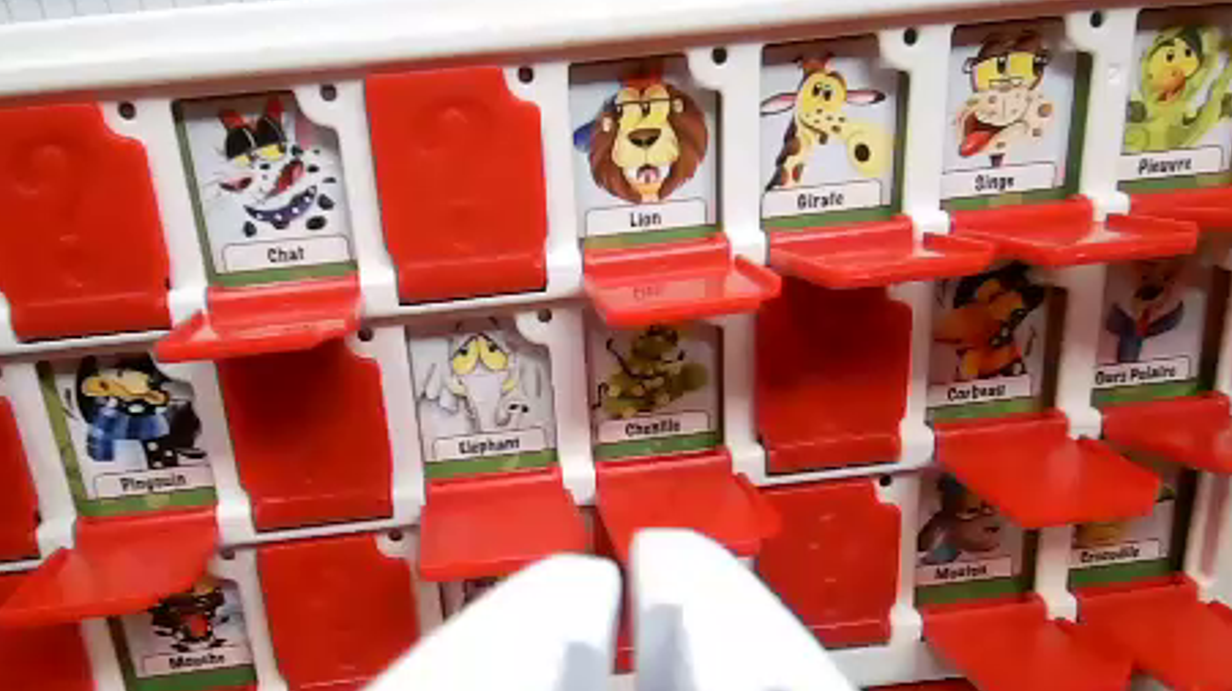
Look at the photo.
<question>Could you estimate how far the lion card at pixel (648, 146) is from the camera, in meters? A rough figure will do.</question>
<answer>0.16 meters.</answer>
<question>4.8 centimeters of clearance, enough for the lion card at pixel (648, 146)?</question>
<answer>Yes.</answer>
